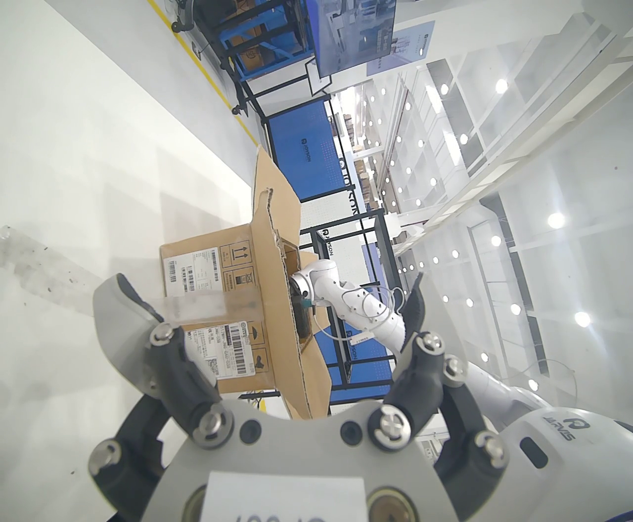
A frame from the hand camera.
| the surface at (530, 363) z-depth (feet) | 13.3 |
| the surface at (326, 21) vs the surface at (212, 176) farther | surface at (326, 21) |
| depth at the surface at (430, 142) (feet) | 15.8 |
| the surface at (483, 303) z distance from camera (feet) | 16.5 |
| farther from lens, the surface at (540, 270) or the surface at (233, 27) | surface at (540, 270) |
